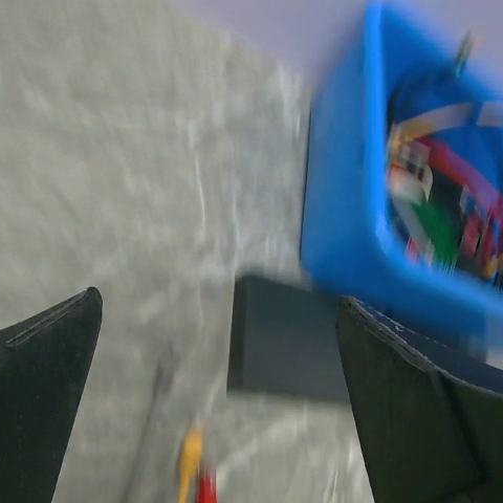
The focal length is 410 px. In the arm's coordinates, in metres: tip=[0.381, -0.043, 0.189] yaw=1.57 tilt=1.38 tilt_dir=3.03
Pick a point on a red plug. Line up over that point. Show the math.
Red plug: at (208, 479)
Spot straight below the gripper: (99, 374)
Error right in the picture ~ 0.086 m
Error up in the picture ~ -0.063 m
Picture right, in the arm's axes = (cos(yaw), sin(yaw)) = (cos(1.57), sin(1.57)) = (0.001, 1.000)
Picture up, in the arm's axes = (-sin(yaw), cos(yaw)) = (-1.000, 0.001)
Move = error right * picture right + error up * picture up = 0.086 * (0.001, 1.000) + (-0.063) * (-1.000, 0.001) = (0.063, 0.086) m
Target = tip + move = (0.381, -0.043) + (0.063, 0.086) = (0.444, 0.043) m
Length of the move = sqrt(0.063**2 + 0.086**2) = 0.107 m
Already lined up (within 0.02 m)? 0.107 >= 0.02, so no
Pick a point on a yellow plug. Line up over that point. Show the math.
Yellow plug: at (191, 453)
Spot straight below the gripper: (99, 374)
Error right in the picture ~ 0.067 m
Error up in the picture ~ -0.047 m
Picture right, in the arm's axes = (cos(yaw), sin(yaw)) = (cos(1.57), sin(1.57)) = (0.001, 1.000)
Picture up, in the arm's axes = (-sin(yaw), cos(yaw)) = (-1.000, 0.001)
Move = error right * picture right + error up * picture up = 0.067 * (0.001, 1.000) + (-0.047) * (-1.000, 0.001) = (0.047, 0.067) m
Target = tip + move = (0.381, -0.043) + (0.047, 0.067) = (0.428, 0.024) m
Length of the move = sqrt(0.047**2 + 0.067**2) = 0.082 m
Already lined up (within 0.02 m)? 0.082 >= 0.02, so no
